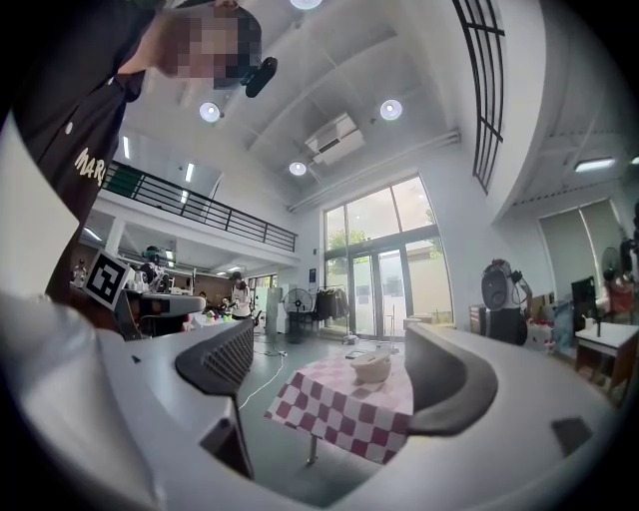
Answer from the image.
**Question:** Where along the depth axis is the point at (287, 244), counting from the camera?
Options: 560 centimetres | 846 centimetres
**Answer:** 560 centimetres

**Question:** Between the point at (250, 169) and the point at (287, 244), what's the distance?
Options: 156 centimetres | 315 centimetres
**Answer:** 315 centimetres

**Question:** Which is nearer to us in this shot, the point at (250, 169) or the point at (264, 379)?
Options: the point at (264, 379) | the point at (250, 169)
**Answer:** the point at (264, 379)

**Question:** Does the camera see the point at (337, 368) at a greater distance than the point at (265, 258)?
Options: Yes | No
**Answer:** No

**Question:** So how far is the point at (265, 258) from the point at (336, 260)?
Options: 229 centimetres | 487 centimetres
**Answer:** 229 centimetres

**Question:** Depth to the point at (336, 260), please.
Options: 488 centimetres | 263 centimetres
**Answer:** 488 centimetres

